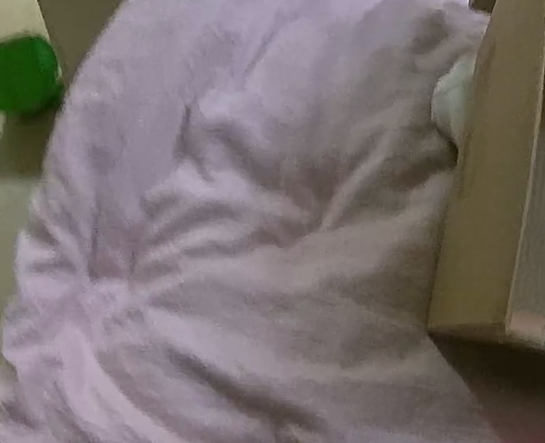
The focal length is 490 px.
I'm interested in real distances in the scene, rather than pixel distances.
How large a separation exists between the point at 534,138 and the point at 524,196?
1.9cm

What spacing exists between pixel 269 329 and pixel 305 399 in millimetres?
36

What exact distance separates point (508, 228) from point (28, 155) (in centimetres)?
106.2

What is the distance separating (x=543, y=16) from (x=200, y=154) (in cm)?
18.6

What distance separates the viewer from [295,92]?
0.29m

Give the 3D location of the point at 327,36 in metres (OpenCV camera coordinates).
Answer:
(0.030, -0.127, 0.316)

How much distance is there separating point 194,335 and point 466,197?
0.434 feet

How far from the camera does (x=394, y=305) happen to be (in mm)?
213

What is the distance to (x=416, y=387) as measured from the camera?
0.19 m

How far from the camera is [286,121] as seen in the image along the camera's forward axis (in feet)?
0.91

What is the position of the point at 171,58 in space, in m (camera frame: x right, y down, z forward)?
(-0.066, -0.102, 0.288)

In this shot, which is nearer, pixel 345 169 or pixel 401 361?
pixel 401 361

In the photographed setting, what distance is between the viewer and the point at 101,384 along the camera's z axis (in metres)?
0.21

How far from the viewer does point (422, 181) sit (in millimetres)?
256

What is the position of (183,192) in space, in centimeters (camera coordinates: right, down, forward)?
(-4.8, -1.7, 26.1)

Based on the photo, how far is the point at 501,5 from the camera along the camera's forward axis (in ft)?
0.68

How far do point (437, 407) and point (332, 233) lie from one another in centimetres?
10.2

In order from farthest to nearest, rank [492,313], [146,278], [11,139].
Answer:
[11,139] > [146,278] > [492,313]

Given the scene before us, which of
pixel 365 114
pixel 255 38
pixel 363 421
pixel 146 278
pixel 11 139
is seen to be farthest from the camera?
pixel 11 139

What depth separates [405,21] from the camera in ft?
1.09

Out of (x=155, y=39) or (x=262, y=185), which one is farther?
(x=155, y=39)

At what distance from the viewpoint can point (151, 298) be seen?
0.23m

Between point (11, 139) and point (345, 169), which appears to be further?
point (11, 139)
